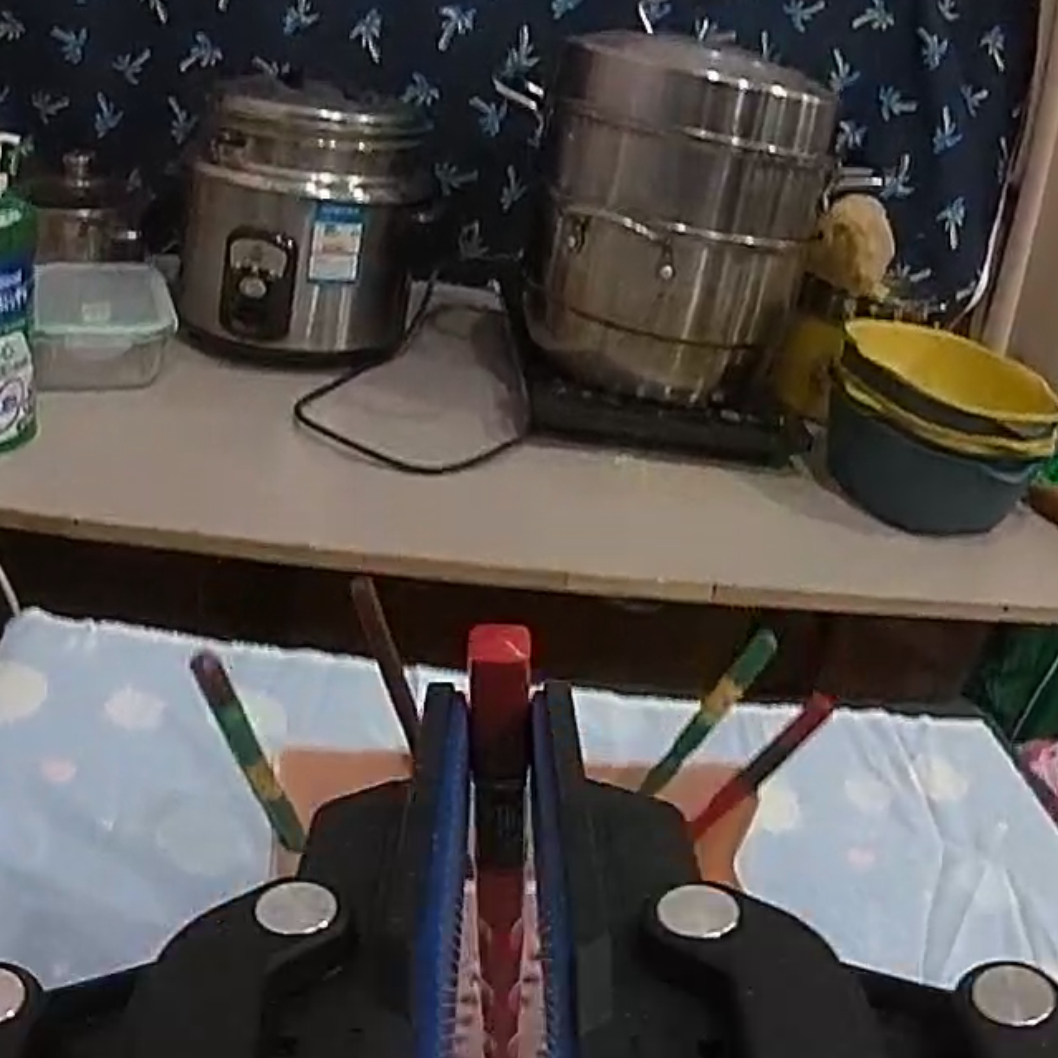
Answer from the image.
Would panning the wrist camera slightly left bring the rice cooker nearer the image centre?
A. yes
B. no
A. yes
If this photo were flipped top-to-bottom, on which side would the rice cooker appear, right or left?
A. left
B. right
A. left
Which side edge of the image, left or right, would the steel steamer pot at (696, 217) reach first if pushed sideways along the shortest route out?
A. left
B. right
B. right
